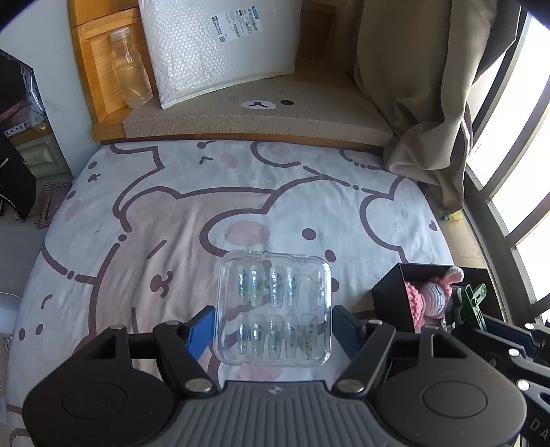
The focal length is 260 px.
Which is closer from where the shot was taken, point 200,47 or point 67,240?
point 67,240

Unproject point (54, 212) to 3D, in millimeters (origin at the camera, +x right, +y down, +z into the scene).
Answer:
(-582, -102, 490)

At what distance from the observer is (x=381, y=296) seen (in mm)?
296

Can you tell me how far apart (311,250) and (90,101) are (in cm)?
51.3

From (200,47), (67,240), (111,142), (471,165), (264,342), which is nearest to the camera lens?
(264,342)

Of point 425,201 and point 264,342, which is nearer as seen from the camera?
point 264,342

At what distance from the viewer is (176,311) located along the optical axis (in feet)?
0.915

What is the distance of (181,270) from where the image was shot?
12.14 inches

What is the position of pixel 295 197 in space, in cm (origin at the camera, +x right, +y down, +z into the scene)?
(3.4, -8.5, 39.9)

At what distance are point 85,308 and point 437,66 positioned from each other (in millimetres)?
719

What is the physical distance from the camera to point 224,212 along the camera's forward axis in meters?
0.367

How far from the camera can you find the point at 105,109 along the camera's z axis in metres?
0.402

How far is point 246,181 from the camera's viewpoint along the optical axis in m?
0.408

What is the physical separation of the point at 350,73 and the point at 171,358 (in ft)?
2.878

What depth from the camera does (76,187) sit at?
1.244 ft

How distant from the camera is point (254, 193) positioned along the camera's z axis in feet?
1.292

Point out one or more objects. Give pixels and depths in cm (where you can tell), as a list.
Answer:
- beige cushion ledge [261, 117]: 42.4 cm
- bear-print bedsheet [165, 220]: 34.7 cm
- clear bottle [131, 69]
- beige curtain [423, 89]: 39.4 cm
- peg [469, 303]

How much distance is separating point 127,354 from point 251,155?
43.1cm
